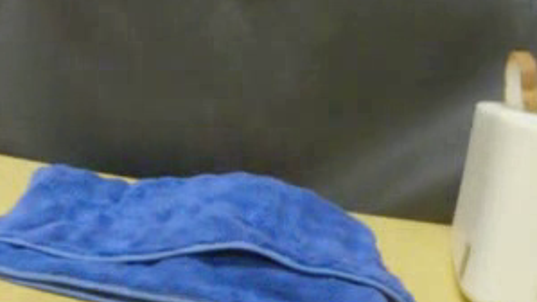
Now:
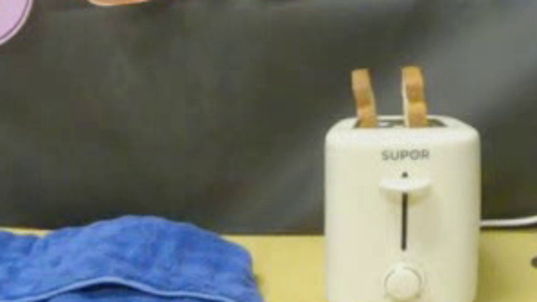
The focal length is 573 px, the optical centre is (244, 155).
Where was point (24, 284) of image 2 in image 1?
[120, 239]
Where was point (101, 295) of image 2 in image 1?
[225, 263]
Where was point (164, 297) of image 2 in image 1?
[306, 274]
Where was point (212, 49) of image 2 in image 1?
[333, 6]
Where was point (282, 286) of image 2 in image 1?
[407, 274]
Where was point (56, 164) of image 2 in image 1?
[137, 108]
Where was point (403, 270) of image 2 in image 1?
out of view
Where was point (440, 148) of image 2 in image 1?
out of view
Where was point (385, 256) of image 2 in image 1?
out of view
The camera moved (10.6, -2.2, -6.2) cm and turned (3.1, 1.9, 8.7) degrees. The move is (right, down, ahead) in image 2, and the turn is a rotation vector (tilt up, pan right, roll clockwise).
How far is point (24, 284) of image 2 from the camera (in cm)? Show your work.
Same point in image 1: (120, 239)
Lens distortion: too large to triangulate
Depth ≈ 49.0 cm
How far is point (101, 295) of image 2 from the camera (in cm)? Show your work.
Same point in image 1: (225, 263)
Lens distortion: too large to triangulate
Depth ≈ 44.5 cm
